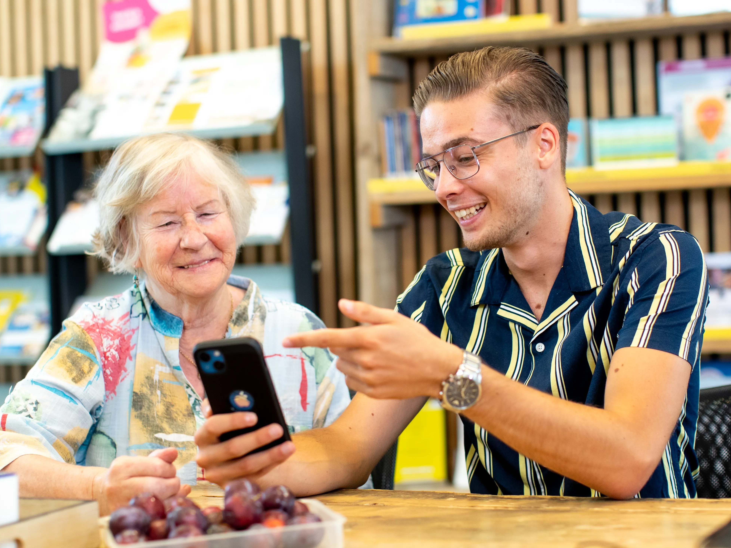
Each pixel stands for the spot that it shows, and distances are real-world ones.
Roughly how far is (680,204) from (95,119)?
2.43 meters

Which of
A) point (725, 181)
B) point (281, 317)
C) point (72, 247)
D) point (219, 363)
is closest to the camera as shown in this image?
point (219, 363)

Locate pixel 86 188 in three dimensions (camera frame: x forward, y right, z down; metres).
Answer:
(3.79, -1.27, -0.39)

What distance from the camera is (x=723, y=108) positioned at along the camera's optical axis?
2.92m

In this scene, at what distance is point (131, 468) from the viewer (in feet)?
4.57

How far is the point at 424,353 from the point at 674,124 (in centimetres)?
207

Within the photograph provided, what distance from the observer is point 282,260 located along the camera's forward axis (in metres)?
3.76

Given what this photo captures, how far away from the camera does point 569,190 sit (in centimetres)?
185

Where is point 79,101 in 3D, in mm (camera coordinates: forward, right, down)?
(3692, -1267, -762)

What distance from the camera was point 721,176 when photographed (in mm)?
2827

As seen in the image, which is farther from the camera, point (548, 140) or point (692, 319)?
point (548, 140)

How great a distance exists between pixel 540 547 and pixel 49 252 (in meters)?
2.99

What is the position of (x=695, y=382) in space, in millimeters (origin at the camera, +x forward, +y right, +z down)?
(1601, 640, 211)

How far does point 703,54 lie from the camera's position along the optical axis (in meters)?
3.13

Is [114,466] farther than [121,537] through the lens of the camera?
Yes

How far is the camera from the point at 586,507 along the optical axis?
135 centimetres

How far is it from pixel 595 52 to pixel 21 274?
2.92m

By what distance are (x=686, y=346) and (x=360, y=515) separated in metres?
0.64

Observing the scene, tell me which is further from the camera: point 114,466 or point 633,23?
point 633,23

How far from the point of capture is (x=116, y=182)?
1931 millimetres

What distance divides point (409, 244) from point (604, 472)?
7.27 ft

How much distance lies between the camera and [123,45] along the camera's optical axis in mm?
3760

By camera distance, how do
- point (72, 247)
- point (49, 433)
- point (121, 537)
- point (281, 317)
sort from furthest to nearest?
point (72, 247) → point (281, 317) → point (49, 433) → point (121, 537)
